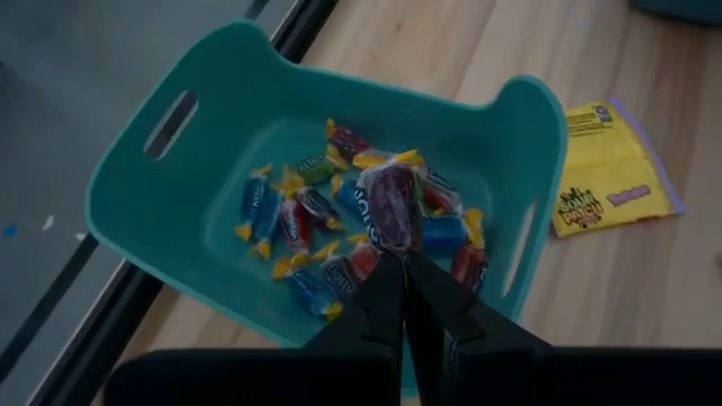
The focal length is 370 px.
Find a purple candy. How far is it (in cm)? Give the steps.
Pixel: (394, 211)
Edge pixels: (382, 164), (396, 254)
Size in pixels = √((396 − 382)² + (254 − 164)²) = 91 px
Real size ≈ 2.7 cm
Distance = focal length × real size / size in pixels = 370 × 2.7 / 91 = 11.0 cm
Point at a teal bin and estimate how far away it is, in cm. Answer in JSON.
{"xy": [148, 197], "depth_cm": 20.1}
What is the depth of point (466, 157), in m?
0.218
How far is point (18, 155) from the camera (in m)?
1.515
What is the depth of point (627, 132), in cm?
21.8
